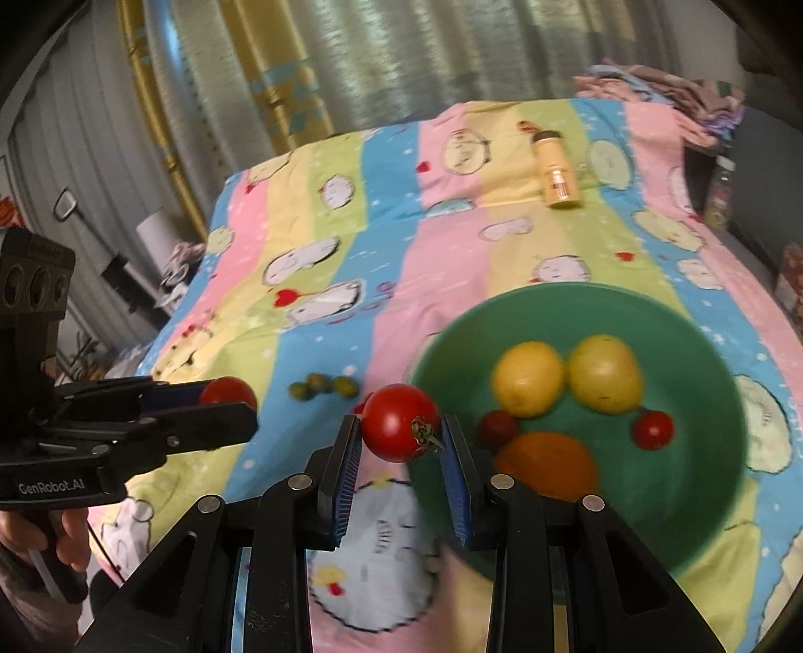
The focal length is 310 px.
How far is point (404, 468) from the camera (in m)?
0.186
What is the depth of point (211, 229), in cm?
66.5
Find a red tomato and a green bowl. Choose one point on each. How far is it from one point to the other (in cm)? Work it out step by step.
Red tomato: pixel (400, 425), depth ≈ 10.7 cm
Green bowl: pixel (640, 486), depth ≈ 14.4 cm
Difference in the image plane ≈ 17.5 cm
Depth difference = 14.4 - 10.7 = 3.7 cm
Total distance = sqrt(difference in the image plane^2 + depth difference^2) = sqrt(17.5^2 + 3.7^2) = 17.9 cm
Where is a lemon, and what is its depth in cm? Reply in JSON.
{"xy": [528, 379], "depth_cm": 19.4}
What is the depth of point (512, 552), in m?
0.053
